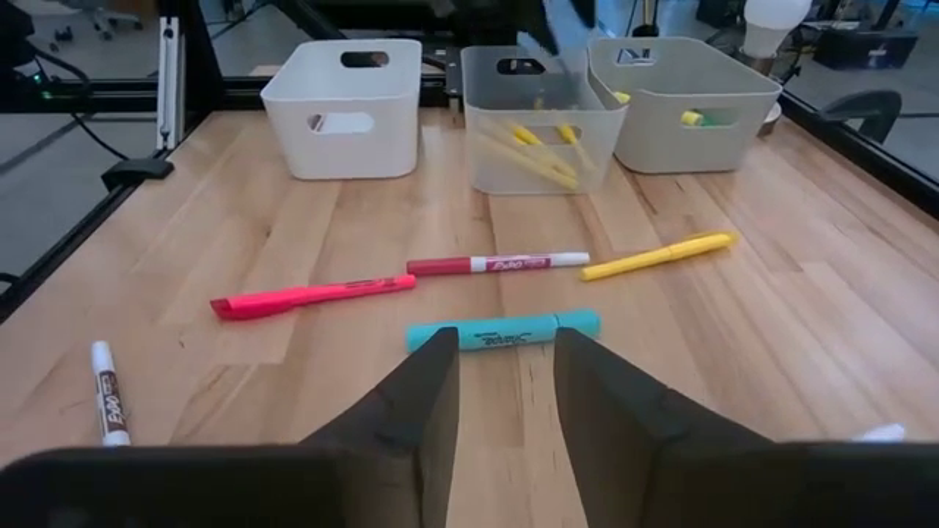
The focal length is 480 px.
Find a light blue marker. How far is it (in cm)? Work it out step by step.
Position in the image: (502, 333)
Opposite edges: (405, 340), (601, 324)
Span in the image = √((601 - 405)² + (340 - 324)²) = 197 px
Real span ≈ 12.0 cm
Depth = focal length · real span / span in the image = 480 · 12.0 / 197 = 29.2 cm
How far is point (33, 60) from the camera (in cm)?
59.0
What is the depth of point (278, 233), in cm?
38.9
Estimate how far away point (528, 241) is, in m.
0.38
